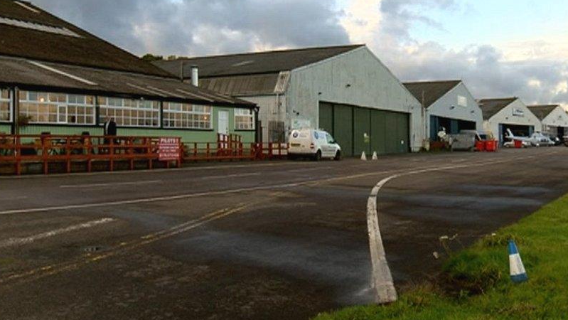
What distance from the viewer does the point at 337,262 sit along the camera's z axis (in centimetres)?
722

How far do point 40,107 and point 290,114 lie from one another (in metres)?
20.0

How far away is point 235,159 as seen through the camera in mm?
36460

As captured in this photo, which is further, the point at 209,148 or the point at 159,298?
the point at 209,148

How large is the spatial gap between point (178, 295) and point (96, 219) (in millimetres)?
5127

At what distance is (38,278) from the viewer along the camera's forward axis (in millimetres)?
6271

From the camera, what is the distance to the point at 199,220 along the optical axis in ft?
34.2

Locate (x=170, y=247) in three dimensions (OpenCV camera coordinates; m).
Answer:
(-1.53, 1.18, 8.03)

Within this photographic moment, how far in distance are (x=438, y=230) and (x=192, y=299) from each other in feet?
17.0

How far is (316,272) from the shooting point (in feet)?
22.1

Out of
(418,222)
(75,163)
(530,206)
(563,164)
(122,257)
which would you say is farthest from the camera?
(563,164)

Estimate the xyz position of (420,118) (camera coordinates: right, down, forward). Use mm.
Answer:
(15140, -4613, 64690)

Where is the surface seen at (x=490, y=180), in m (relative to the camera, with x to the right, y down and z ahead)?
(7.08, 0.69, 19.92)

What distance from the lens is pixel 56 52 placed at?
1408 inches

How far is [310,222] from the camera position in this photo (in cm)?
1036

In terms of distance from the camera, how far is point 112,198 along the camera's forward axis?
543 inches

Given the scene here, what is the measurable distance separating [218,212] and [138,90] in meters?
23.0

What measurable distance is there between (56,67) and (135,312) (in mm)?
31276

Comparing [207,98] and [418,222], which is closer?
[418,222]

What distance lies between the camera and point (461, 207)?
1241cm

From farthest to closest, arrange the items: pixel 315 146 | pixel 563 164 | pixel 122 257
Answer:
pixel 315 146 > pixel 563 164 > pixel 122 257

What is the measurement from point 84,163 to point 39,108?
4.85m

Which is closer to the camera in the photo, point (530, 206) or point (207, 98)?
point (530, 206)
